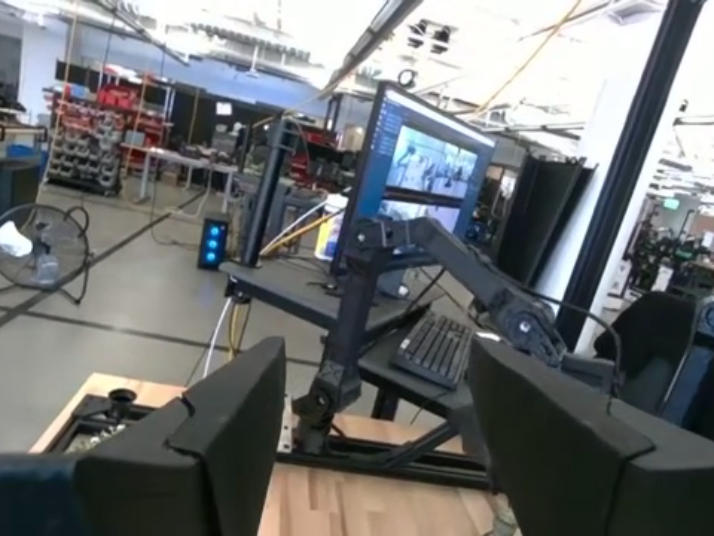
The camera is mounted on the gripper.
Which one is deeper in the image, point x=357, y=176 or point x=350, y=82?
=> point x=350, y=82
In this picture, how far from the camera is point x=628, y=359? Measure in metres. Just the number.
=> 1.77
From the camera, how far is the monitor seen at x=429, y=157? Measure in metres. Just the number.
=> 1.21
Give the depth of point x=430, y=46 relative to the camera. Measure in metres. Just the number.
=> 4.63
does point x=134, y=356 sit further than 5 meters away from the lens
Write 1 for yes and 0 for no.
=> 0
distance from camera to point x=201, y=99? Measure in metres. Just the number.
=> 5.01
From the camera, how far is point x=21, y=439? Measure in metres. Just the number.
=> 1.78
